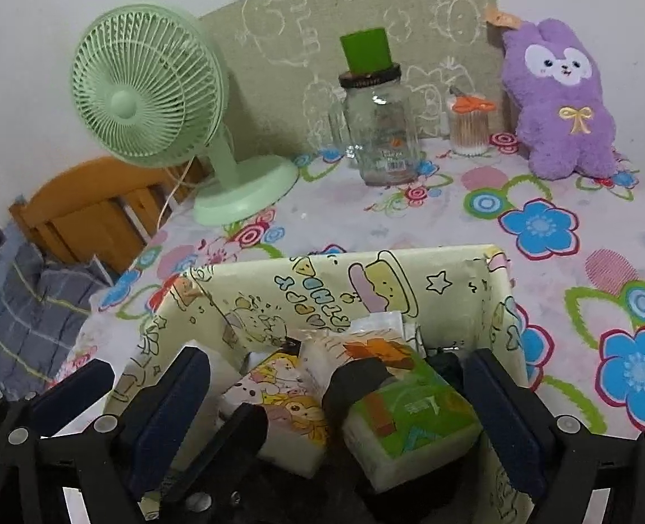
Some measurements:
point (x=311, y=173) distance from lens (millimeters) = 499
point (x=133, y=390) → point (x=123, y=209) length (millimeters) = 732
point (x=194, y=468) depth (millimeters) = 80
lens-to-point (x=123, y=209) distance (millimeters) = 749
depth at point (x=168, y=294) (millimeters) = 204
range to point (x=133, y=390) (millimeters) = 162
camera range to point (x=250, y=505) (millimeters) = 128
